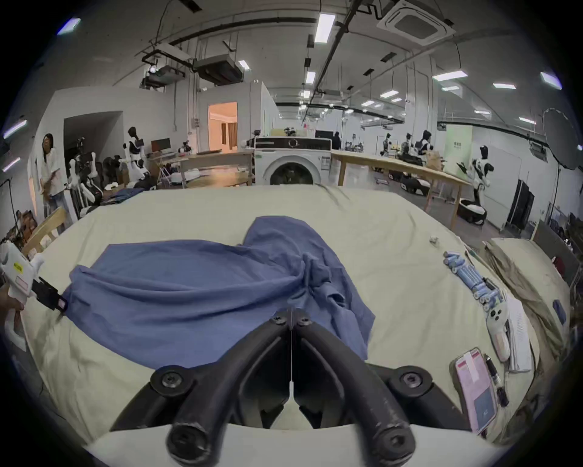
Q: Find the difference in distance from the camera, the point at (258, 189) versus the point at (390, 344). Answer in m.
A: 0.656 metres
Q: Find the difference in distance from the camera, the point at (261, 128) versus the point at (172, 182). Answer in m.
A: 2.066 metres
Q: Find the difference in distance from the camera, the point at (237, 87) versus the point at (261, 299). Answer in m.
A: 4.129 metres
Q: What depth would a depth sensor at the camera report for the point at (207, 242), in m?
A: 0.356 metres
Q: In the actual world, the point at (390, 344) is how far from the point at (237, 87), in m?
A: 6.972 metres
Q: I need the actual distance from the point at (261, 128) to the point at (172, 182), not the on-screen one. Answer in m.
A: 3.703 metres
